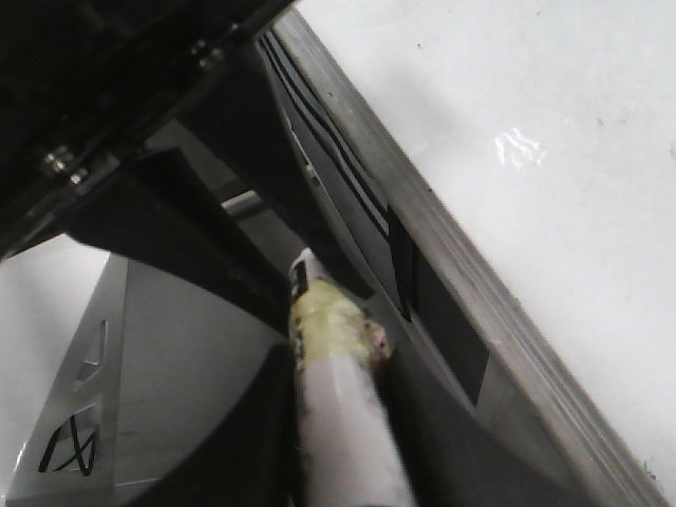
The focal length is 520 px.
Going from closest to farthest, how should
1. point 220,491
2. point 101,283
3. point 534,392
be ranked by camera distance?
point 220,491
point 534,392
point 101,283

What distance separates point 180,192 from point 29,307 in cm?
33.4

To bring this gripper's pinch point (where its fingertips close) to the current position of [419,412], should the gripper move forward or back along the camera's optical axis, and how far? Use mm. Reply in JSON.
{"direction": "back", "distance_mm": 34}

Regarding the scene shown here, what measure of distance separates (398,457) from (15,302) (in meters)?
0.400

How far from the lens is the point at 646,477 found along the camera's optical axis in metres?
0.159

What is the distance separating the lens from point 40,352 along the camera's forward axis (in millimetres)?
389

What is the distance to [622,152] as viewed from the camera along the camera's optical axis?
173mm

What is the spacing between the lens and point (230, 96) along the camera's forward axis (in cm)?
11.5

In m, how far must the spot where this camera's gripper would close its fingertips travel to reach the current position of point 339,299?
0.019

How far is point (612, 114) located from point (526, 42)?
0.155 feet

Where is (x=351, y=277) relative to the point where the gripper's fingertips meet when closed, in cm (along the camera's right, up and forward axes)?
(0.2, 2.2, 2.1)

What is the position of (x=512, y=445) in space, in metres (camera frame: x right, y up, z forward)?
(0.065, -0.078, 0.200)

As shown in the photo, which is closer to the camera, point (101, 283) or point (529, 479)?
point (529, 479)

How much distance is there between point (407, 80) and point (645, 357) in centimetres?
15.3

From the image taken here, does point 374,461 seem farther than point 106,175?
No

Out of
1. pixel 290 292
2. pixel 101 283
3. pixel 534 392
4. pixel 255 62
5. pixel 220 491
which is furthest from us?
pixel 101 283

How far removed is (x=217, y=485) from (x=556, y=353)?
0.149 metres

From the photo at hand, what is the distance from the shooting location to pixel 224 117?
0.383 ft

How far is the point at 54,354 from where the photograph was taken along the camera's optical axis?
1.275 ft

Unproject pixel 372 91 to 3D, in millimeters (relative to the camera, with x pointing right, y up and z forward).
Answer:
(15, 76, 261)

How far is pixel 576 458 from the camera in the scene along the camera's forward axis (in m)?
0.172

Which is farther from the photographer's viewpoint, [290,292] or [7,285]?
[7,285]

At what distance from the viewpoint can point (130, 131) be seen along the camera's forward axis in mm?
115

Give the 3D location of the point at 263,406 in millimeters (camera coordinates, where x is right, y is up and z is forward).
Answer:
(-13, -27, 86)

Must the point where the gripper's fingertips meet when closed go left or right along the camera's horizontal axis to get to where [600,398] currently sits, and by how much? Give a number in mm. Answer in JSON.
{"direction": "right", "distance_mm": 84}

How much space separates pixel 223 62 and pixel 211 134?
0.62 inches

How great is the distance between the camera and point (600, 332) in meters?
0.173
